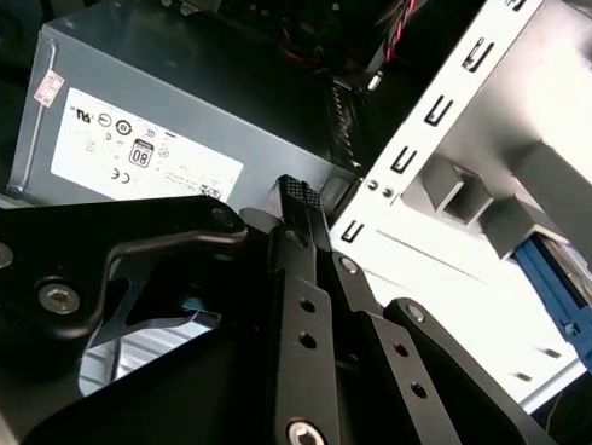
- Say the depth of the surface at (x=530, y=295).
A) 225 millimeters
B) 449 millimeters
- B) 449 millimeters
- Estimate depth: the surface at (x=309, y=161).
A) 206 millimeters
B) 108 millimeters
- A) 206 millimeters
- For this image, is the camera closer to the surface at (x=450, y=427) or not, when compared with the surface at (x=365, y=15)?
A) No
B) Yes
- B) Yes
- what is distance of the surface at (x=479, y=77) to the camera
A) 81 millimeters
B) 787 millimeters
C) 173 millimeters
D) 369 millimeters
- C) 173 millimeters
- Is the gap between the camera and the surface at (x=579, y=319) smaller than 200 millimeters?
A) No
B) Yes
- A) No
